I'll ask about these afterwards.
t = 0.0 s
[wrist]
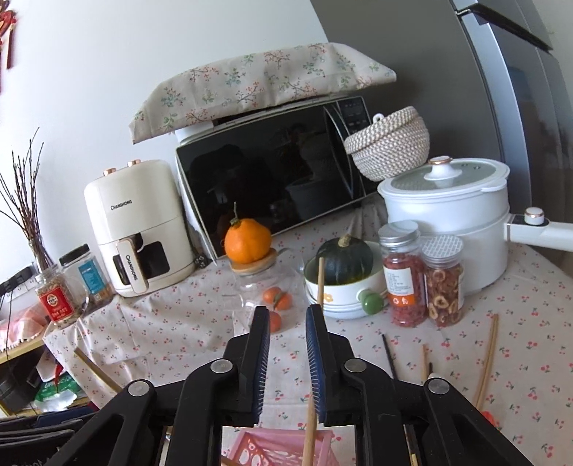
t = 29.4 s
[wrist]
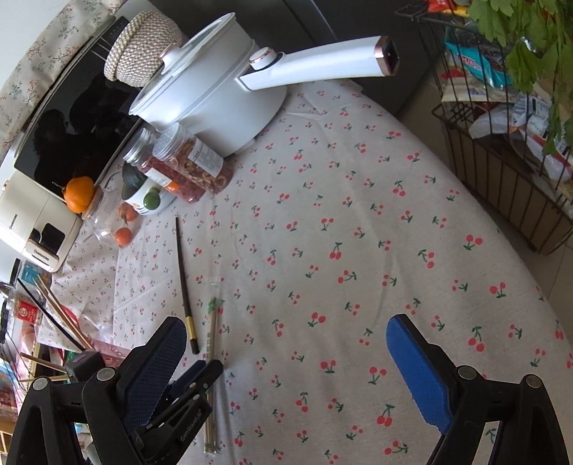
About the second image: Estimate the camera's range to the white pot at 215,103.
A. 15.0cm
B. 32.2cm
B
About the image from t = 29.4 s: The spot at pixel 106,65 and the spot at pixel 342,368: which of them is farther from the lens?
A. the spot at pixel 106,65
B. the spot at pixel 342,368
A
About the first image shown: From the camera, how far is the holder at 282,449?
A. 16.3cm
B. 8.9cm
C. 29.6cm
A
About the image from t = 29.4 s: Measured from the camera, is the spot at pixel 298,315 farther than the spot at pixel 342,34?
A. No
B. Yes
A
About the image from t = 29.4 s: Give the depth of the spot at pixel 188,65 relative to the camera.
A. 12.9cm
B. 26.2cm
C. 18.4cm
B
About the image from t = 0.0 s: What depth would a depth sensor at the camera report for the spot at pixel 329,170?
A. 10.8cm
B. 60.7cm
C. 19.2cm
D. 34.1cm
B
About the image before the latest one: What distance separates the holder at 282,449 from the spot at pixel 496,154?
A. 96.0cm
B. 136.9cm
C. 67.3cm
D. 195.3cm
C
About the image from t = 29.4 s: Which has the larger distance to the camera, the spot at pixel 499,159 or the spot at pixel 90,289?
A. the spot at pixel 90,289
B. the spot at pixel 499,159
A
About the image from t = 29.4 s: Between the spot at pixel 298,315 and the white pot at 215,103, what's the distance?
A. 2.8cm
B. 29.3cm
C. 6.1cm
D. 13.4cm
B
